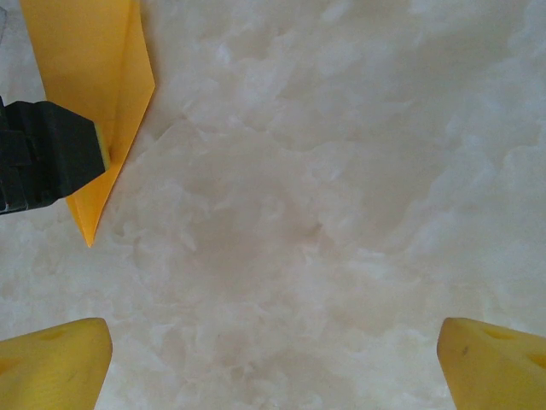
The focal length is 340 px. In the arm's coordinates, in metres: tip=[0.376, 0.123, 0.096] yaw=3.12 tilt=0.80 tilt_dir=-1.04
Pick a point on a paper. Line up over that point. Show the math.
Paper: pixel (88, 43)
Going straight down, the gripper lands at: (355, 309)
Error right in the picture ≈ -0.186 m
Error up in the picture ≈ 0.194 m
Picture right, in the arm's axes = (cos(yaw), sin(yaw)) = (cos(3.12), sin(3.12)) = (-1.000, 0.022)
Picture up, in the arm's axes = (-sin(yaw), cos(yaw)) = (-0.022, -1.000)
Move = error right × picture right + error up × picture up = -0.186 × (-1.000, 0.022) + 0.194 × (-0.022, -1.000) = (0.182, -0.198) m
New position = tip + move = (0.376, 0.123) + (0.182, -0.198) = (0.558, -0.075) m
Length of the move = √(0.182² + (-0.198)²) = 0.269 m
Lined up before the move (within 0.02 m)? 0.269 ≥ 0.02, so no
